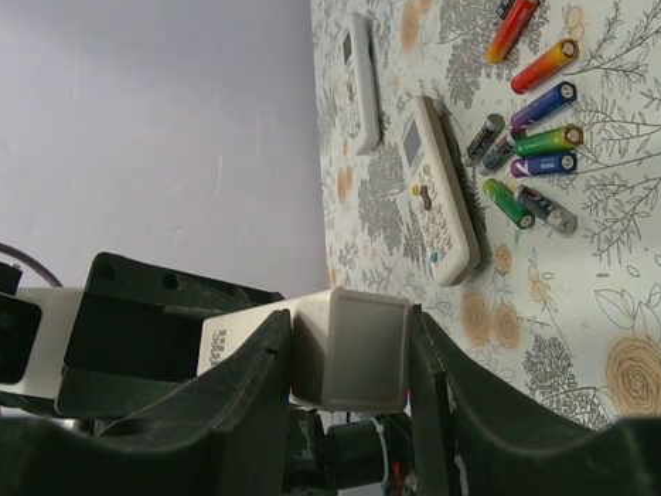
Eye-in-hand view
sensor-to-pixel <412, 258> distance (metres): 0.473
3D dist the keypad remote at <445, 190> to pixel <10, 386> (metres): 0.264
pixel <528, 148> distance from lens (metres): 0.273
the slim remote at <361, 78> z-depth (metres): 0.521
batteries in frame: yep
